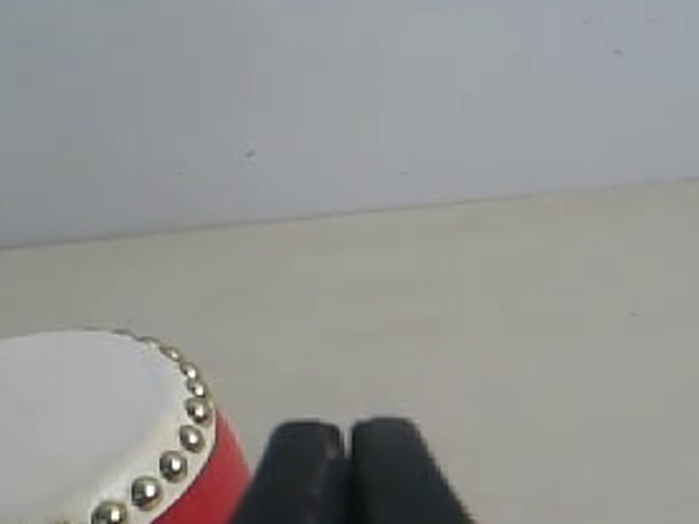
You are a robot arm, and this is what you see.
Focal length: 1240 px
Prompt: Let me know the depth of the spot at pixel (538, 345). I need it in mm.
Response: Somewhere near 557 mm.

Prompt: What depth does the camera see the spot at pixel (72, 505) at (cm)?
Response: Approximately 32.6 cm.

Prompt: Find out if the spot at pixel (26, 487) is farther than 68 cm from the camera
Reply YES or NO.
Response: NO

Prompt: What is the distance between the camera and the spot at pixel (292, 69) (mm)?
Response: It's 656 mm away.

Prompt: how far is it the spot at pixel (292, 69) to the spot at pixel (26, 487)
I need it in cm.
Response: My estimate is 36.4 cm.

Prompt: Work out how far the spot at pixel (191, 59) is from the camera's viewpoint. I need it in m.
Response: It's 0.655 m away.

